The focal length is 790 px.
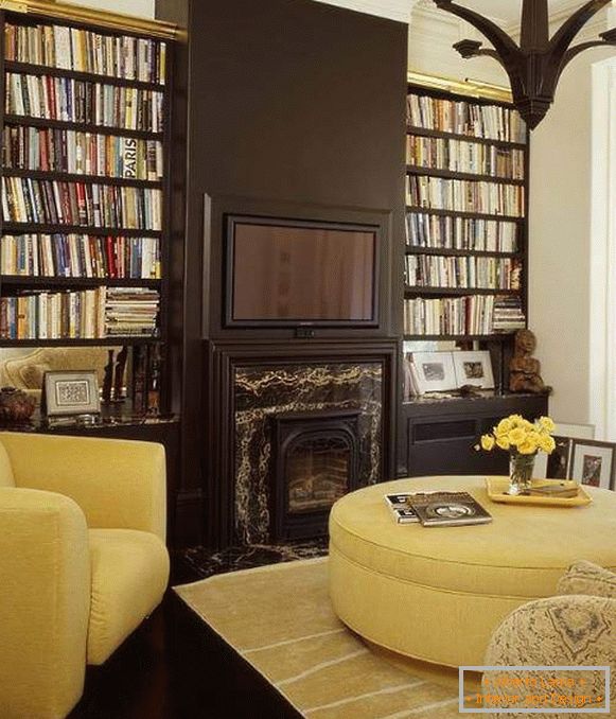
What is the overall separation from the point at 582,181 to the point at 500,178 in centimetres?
52

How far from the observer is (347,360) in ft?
14.0

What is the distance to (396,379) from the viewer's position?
4.43 m

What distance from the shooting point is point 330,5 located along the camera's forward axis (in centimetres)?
421

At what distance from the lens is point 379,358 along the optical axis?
4.38 meters

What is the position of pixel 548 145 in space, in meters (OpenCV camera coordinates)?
(1.57, -1.39, 5.12)

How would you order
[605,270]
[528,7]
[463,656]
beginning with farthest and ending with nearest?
[605,270]
[528,7]
[463,656]

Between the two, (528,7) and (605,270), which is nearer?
(528,7)

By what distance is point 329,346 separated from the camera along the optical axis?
13.7 ft

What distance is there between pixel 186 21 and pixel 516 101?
6.19 ft

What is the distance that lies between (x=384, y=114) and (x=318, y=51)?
1.67 feet

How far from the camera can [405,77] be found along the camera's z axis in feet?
14.6

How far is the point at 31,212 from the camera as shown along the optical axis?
3721 millimetres

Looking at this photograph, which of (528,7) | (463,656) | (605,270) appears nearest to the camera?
(463,656)

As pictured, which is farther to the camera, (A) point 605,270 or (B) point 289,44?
(A) point 605,270

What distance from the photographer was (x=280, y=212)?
406 centimetres

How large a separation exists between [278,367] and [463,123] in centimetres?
215

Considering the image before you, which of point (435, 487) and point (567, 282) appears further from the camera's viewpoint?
point (567, 282)

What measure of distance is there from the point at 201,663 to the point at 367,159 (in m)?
2.85

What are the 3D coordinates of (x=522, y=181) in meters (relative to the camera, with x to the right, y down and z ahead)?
(1.43, -1.19, 5.25)

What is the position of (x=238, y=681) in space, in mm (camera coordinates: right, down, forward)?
(-212, 974, 2377)

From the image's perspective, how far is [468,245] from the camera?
505 centimetres

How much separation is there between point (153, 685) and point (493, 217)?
12.3ft
